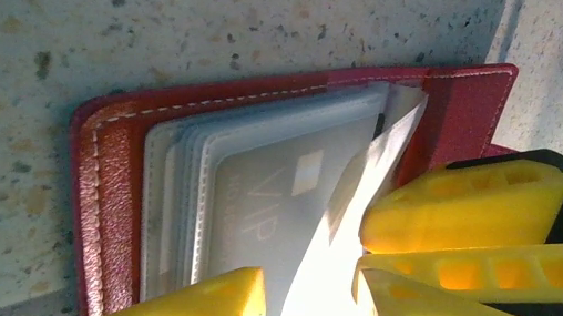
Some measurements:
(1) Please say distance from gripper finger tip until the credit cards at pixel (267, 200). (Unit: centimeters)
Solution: 2.2 cm away.
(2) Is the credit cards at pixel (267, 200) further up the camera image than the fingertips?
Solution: Yes.
